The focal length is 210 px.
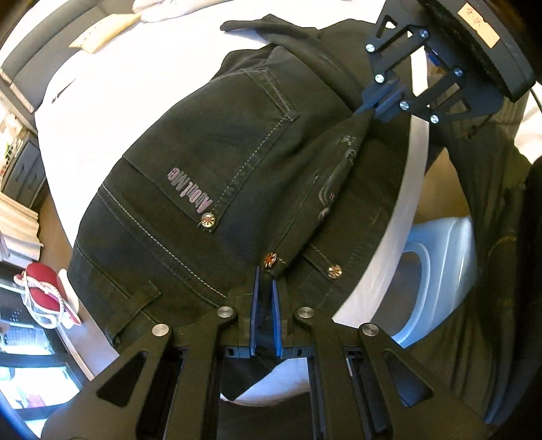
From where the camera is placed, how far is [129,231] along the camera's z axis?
13.3 centimetres

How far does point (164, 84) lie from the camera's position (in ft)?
0.94

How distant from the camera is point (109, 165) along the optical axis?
0.747 ft

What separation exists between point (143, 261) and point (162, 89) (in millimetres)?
308

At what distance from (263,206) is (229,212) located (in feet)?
0.08

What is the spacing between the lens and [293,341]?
0.07 m

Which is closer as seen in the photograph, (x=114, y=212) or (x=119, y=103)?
(x=114, y=212)

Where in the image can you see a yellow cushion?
(102, 34)

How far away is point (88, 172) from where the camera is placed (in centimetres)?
23.3

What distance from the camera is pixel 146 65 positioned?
1.163ft

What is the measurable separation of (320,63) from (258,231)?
0.24m

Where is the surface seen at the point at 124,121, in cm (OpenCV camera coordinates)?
(-23.4, -16.1, 26.3)

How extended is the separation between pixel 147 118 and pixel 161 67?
0.667 feet

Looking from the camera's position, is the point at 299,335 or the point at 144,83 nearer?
the point at 299,335

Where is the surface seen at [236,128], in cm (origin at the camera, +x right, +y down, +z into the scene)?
(-2.4, -7.4, 16.1)

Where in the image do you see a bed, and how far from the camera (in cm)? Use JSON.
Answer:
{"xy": [112, 102], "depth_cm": 30.9}

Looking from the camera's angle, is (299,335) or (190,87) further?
(190,87)

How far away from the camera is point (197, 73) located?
0.28 meters

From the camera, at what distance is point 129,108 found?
0.913ft
